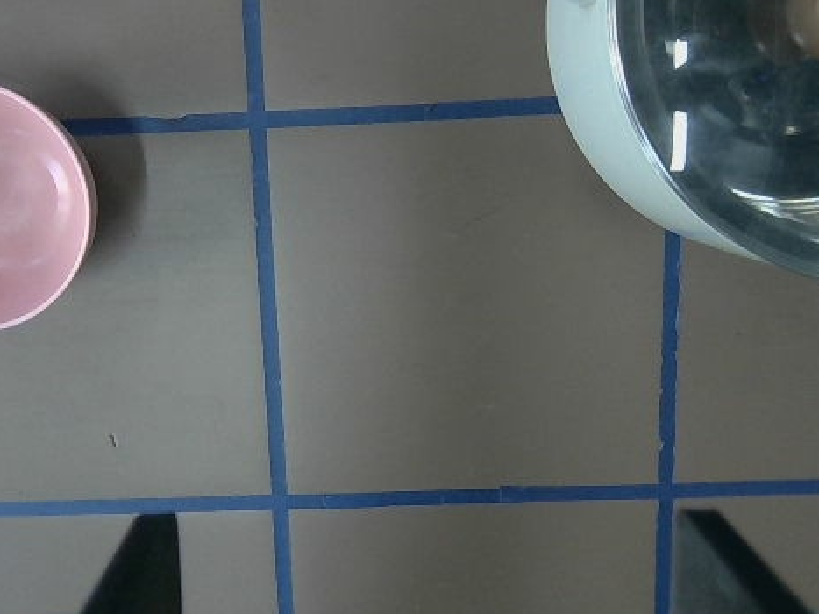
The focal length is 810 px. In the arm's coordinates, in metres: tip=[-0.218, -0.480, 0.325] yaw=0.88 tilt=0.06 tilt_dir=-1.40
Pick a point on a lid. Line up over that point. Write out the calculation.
Lid: pixel (772, 100)
Going straight down, the gripper lands at: (402, 253)
Gap right in the image ≈ 0.190 m
Gap up in the image ≈ 0.086 m
Image right, in the arm's axes = (cos(yaw), sin(yaw)) = (cos(0.88), sin(0.88)) = (0.637, 0.771)
Image up, in the arm's axes = (-sin(yaw), cos(yaw)) = (-0.771, 0.637)
Move = gap right × image right + gap up × image up = 0.190 × (0.637, 0.771) + 0.086 × (-0.771, 0.637) = (0.055, 0.201) m
New position = tip + move = (-0.218, -0.480) + (0.055, 0.201) = (-0.163, -0.279) m
Distance to move = √(0.055² + 0.201²) = 0.208 m
Lined up before moving (within 0.02 m)? 0.208 ≥ 0.02, so no
